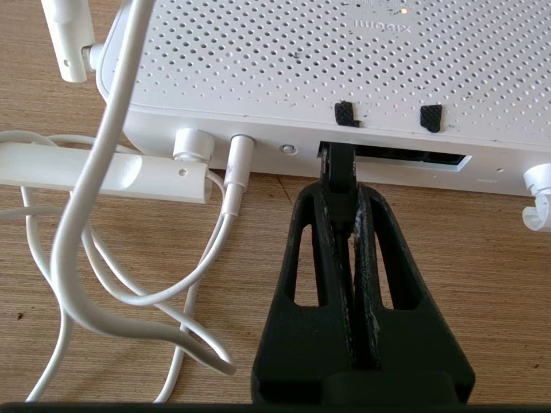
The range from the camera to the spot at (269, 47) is 140 mm.
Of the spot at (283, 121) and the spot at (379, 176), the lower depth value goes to the spot at (283, 121).
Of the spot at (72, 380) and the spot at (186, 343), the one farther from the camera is the spot at (72, 380).
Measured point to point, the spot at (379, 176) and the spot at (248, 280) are 67 mm apart.
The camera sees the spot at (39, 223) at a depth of 151 mm.
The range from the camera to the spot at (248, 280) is 142 mm.
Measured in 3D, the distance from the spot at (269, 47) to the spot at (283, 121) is 33 mm.
